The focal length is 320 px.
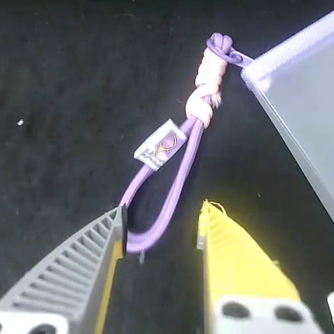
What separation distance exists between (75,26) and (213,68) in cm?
9.7

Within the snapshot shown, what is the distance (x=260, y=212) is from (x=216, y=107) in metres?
0.07

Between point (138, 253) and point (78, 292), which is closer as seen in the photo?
point (78, 292)

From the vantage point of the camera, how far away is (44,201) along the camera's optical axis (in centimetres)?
20.9

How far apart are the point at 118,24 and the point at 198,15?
0.173 ft

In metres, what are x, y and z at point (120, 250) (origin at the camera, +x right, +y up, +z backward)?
(-0.018, -0.032, -0.122)

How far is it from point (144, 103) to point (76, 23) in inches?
2.86

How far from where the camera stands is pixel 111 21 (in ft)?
0.69

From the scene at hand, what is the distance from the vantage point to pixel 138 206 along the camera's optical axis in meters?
0.20

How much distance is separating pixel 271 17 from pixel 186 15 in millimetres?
54

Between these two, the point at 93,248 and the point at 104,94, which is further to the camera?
the point at 104,94

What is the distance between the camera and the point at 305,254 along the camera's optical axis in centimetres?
19.4

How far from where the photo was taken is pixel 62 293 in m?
0.09

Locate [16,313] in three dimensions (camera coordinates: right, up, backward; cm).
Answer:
(-3.5, -3.4, -7.4)

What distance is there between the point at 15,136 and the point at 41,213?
0.05 metres

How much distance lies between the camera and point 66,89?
210 mm

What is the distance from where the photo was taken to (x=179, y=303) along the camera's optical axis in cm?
20.0

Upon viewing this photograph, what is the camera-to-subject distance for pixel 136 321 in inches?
7.93

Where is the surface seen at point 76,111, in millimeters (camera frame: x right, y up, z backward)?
(-60, 37, -209)

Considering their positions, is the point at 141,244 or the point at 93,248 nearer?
the point at 93,248

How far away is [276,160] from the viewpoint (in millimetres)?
198
